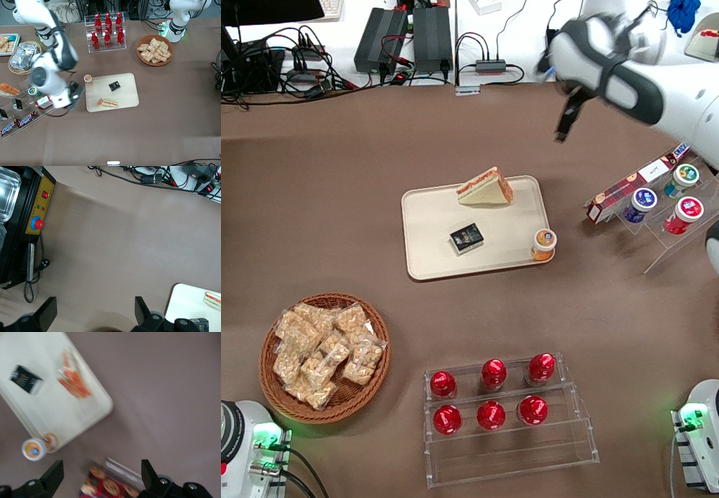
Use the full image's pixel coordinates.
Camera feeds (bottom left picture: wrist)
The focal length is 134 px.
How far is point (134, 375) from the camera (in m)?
0.38
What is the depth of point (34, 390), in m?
0.39
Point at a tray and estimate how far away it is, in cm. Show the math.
Location: (45, 415)
Edge pixels: (9, 405), (80, 355)
Span in the image = √((80 − 9)² + (405 − 355)²) = 87 px
Actual span ≈ 27.2 cm
Distance = focal length × actual span ÷ span in the image = 134 × 27.2 ÷ 87 = 41.9 cm
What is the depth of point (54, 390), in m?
0.40
